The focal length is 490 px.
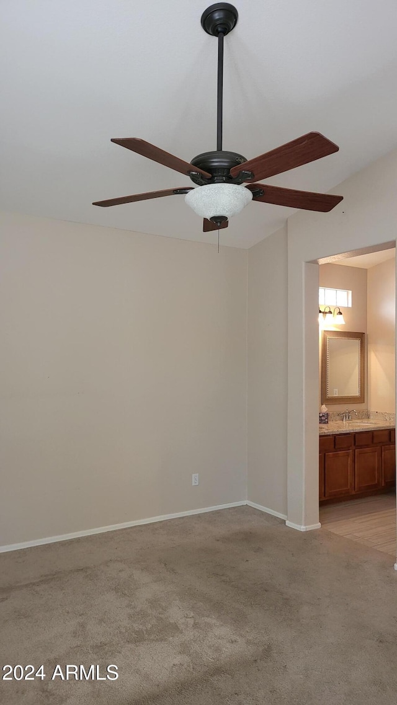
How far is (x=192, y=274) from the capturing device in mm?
4730

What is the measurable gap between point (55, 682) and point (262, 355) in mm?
3301

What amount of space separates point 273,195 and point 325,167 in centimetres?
164

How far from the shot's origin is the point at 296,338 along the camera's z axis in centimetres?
435

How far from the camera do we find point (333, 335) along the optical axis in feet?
18.7

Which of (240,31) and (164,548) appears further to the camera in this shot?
(164,548)

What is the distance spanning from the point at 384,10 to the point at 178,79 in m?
1.02

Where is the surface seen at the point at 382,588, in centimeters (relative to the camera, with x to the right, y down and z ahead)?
(119, 153, 316)

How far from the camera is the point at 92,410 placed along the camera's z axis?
414cm

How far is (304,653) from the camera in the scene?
2443 mm

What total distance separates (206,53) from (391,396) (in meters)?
4.53

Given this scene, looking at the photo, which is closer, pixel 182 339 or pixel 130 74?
pixel 130 74

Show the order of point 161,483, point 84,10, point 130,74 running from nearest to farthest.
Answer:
point 84,10
point 130,74
point 161,483

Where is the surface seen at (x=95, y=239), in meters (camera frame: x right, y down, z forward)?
(-0.88, -0.97, 4.18)

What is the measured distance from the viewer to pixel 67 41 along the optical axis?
2240 mm

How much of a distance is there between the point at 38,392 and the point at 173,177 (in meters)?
1.96

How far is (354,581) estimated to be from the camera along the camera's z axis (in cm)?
325

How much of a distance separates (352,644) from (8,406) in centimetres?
281

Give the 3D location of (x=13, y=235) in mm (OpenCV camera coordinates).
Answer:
(-1449, -917, 3809)

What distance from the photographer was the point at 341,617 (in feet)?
9.16

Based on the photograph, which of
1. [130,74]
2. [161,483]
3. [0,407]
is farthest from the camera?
[161,483]

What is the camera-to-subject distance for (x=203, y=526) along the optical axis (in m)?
4.35
